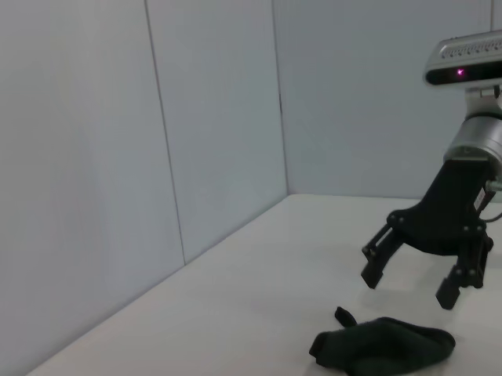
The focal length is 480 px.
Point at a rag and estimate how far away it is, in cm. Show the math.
Position in the image: (384, 348)
Endpoints: (317, 335), (442, 361)
Apparent size = √((442 - 317)² + (361 - 335)²) = 128 px
Physical size ≈ 12.2 cm
Distance from the camera = focal length · physical size / apparent size = 480 · 12.2 / 128 = 45.8 cm
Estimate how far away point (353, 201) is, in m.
0.97
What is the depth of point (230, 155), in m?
0.83
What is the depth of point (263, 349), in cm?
50.8
